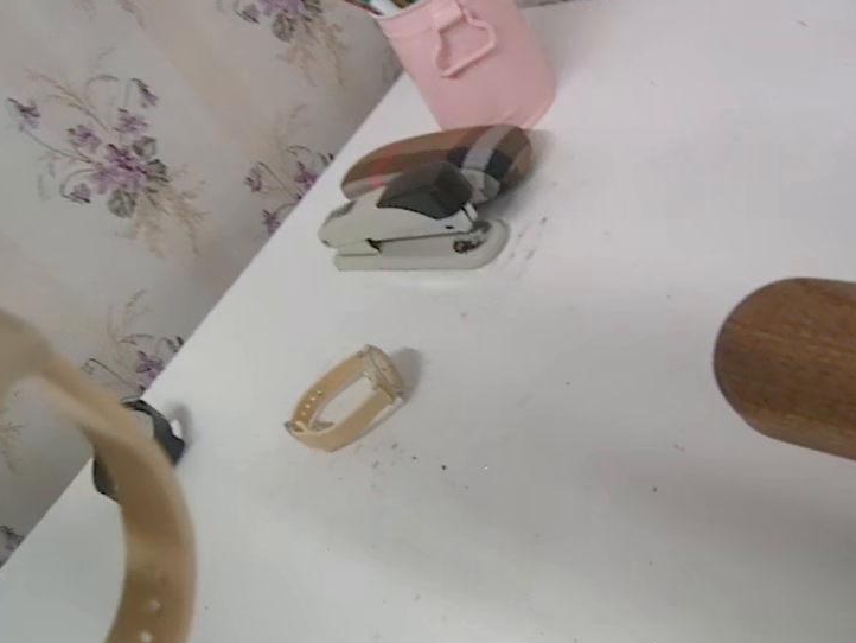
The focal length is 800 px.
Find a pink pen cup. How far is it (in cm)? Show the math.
Location: (459, 36)
Opposite edges: (417, 87), (527, 24)
Size in the image = √((527 - 417)² + (87 - 24)²) = 127 px
True size ≈ 8.5 cm
Depth = focal length × true size / size in the image = 800 × 8.5 / 127 = 53.5 cm
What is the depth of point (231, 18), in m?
0.709
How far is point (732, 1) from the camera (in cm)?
54.6
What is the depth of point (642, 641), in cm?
31.5
